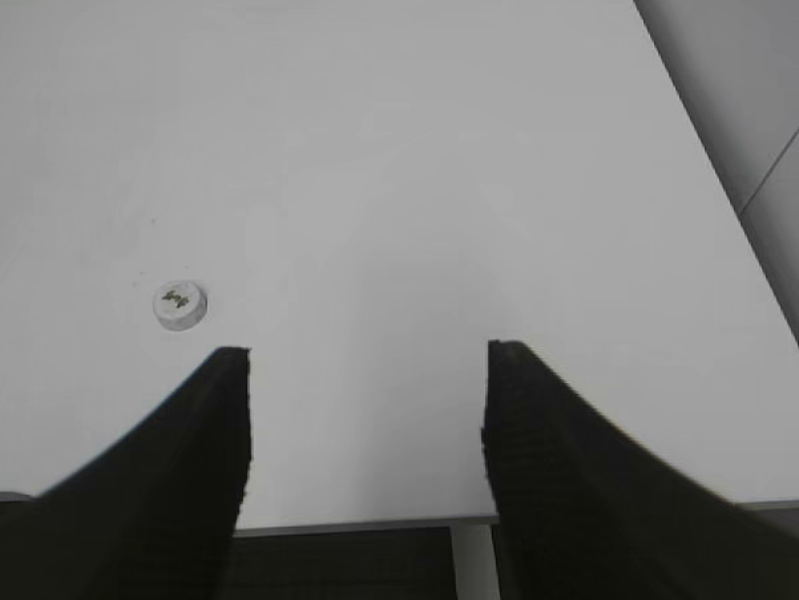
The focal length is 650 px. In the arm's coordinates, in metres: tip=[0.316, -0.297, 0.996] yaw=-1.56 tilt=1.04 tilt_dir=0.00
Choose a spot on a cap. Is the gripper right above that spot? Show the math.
Cap: pixel (182, 302)
Where the gripper would land: (352, 592)
Offset right in the image ~ -0.101 m
Offset up in the image ~ 0.155 m
Image right, in the arm's axes = (cos(yaw), sin(yaw)) = (cos(-1.56), sin(-1.56)) = (0.011, -1.000)
Image up, in the arm's axes = (-sin(yaw), cos(yaw)) = (1.000, 0.011)
Move = offset right * image right + offset up * image up = -0.101 * (0.011, -1.000) + 0.155 * (1.000, 0.011) = (0.154, 0.103) m
New position = tip + move = (0.316, -0.297) + (0.154, 0.103) = (0.470, -0.194) m
Length of the move = sqrt(0.154**2 + 0.103**2) = 0.185 m
Lined up (within 0.02 m)? 0.185 >= 0.02, so no
